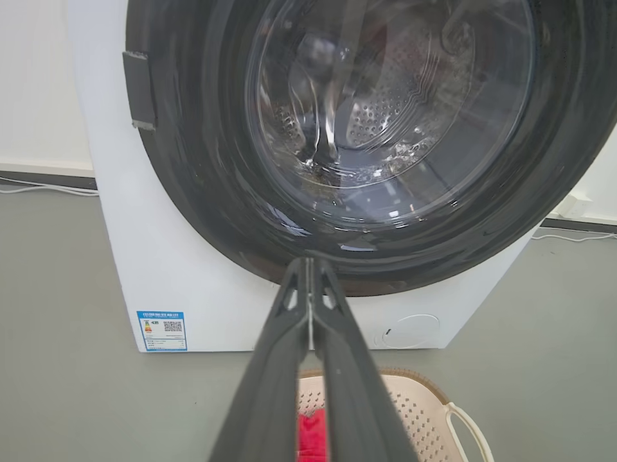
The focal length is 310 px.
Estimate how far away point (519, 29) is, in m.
0.292
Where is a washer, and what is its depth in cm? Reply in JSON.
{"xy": [362, 133], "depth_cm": 36.1}
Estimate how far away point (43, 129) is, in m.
0.865
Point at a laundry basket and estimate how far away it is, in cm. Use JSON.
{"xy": [425, 408], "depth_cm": 38.2}
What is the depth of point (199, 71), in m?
0.265
